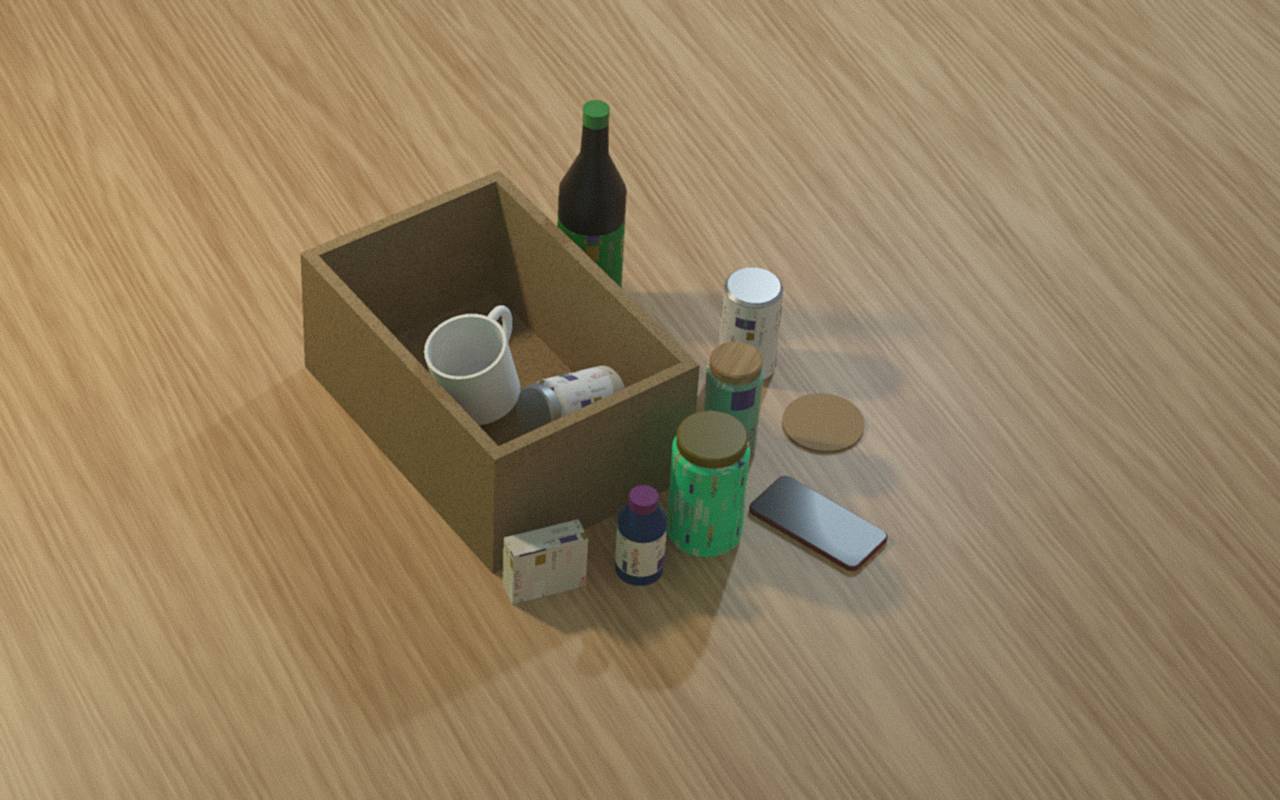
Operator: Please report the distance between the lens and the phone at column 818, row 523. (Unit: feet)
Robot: 11.3 feet.
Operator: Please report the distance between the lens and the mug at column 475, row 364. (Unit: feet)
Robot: 11.2 feet.
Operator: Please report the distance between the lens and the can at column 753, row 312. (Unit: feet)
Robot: 11.5 feet.
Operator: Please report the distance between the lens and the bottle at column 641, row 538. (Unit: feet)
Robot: 10.9 feet.
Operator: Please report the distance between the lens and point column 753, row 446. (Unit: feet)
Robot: 11.5 feet.
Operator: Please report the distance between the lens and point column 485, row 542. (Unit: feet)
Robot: 11.0 feet.
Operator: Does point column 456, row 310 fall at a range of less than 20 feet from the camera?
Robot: Yes.
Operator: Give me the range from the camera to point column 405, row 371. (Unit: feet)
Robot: 11.0 feet.
